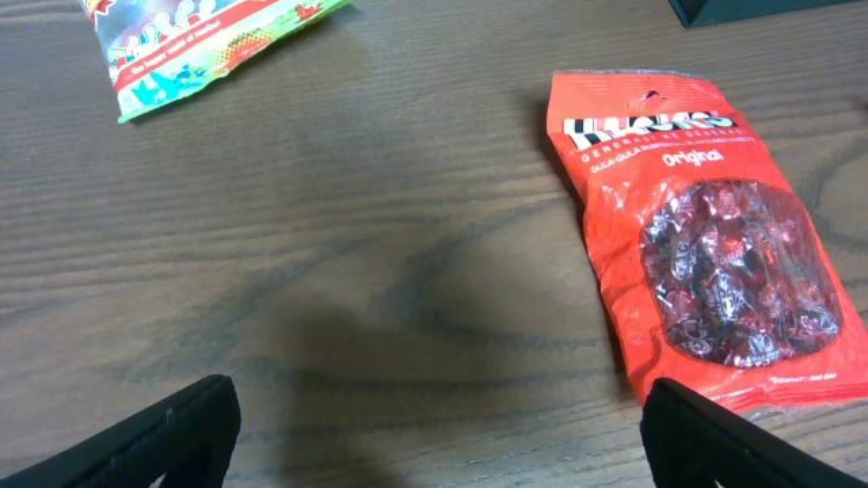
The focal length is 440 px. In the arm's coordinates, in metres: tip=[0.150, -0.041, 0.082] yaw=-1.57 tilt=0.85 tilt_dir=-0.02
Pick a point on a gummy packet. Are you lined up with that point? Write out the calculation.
Gummy packet: pixel (734, 313)
Where the gripper would land if it went straight down: (430, 412)
Error right in the picture ≈ 0.119 m
Error up in the picture ≈ 0.036 m
Picture right, in the arm's axes = (cos(yaw), sin(yaw)) = (cos(-1.57), sin(-1.57)) = (0.001, -1.000)
Picture up, in the arm's axes = (-sin(yaw), cos(yaw)) = (1.000, 0.001)
Move = error right × picture right + error up × picture up = 0.119 × (0.001, -1.000) + 0.036 × (1.000, 0.001) = (0.036, -0.119) m
New position = tip + move = (0.150, -0.041) + (0.036, -0.119) = (0.186, -0.160) m
Distance to move = √(0.036² + (-0.119)²) = 0.124 m
Lined up (within 0.02 m)? 0.124 ≥ 0.02, so no
